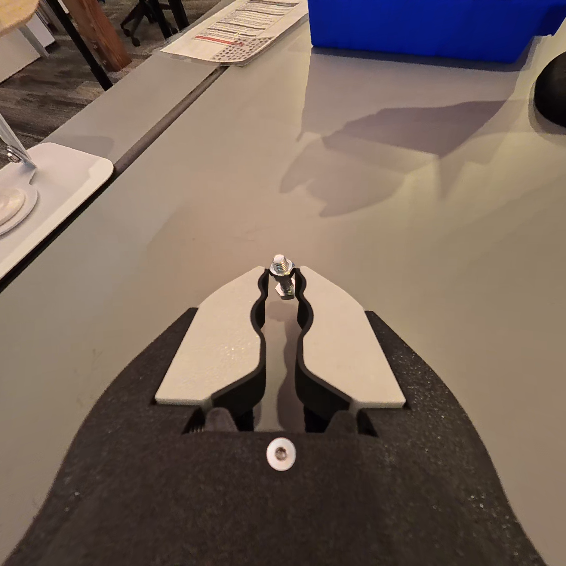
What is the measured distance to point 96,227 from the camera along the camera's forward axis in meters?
0.248

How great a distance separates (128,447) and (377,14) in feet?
1.549

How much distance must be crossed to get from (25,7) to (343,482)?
0.361 metres

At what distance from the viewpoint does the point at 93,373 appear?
0.578ft

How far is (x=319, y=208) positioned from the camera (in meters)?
0.222

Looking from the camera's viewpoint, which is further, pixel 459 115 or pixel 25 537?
pixel 459 115

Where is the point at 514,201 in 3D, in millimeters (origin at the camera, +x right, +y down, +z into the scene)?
(190, -67, 198)

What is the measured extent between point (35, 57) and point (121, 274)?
14.064 feet

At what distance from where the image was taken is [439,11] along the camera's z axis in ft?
0.906

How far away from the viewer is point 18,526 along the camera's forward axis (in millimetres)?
139

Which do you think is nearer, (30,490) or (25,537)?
(25,537)

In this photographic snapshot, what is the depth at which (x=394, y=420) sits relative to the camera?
59mm

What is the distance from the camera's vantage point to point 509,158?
22.1cm

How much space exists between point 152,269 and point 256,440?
0.201m

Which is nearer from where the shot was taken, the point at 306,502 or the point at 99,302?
the point at 306,502

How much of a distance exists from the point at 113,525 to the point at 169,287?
180mm

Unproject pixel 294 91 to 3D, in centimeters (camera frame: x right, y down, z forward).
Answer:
(1.5, -25.3, 32.1)

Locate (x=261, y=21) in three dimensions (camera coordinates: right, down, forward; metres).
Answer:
(-0.040, -0.470, 0.438)

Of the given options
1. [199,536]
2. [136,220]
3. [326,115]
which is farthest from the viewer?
[326,115]

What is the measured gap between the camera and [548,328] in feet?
0.498

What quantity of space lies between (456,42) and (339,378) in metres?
0.430

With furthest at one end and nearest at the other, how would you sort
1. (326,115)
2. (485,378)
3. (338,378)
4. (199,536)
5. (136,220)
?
(326,115) > (136,220) > (485,378) > (338,378) > (199,536)

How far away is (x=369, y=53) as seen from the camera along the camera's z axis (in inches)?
13.40
